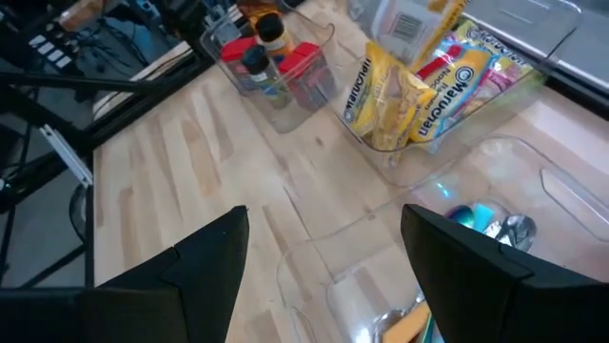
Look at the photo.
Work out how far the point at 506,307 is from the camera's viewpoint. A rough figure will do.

7 cm

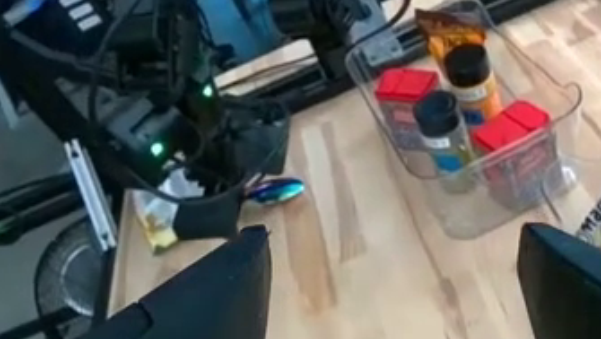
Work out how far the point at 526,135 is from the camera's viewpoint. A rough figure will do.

49 cm

